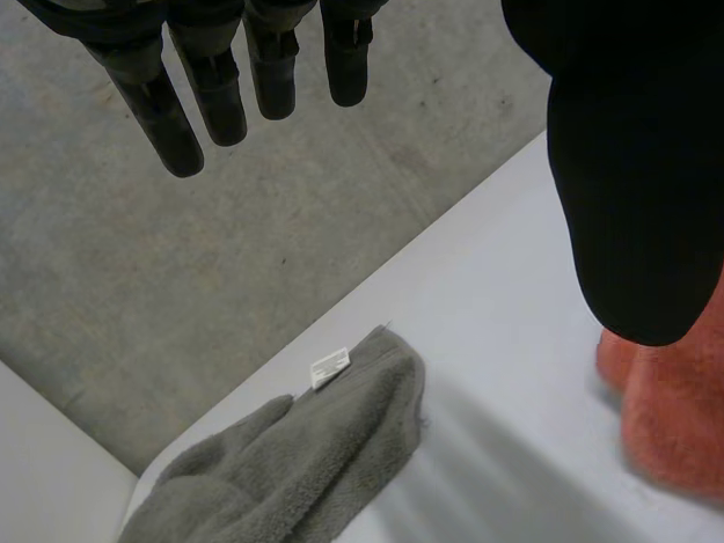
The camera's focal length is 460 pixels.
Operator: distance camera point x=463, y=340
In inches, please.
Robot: About 14.7 inches.
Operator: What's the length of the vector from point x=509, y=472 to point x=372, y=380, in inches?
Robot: About 5.7 inches.
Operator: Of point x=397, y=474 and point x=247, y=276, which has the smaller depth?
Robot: Point x=397, y=474.
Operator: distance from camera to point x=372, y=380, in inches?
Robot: About 14.5 inches.
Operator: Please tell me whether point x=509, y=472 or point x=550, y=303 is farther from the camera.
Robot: Point x=550, y=303.
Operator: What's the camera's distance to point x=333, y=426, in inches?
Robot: About 12.8 inches.
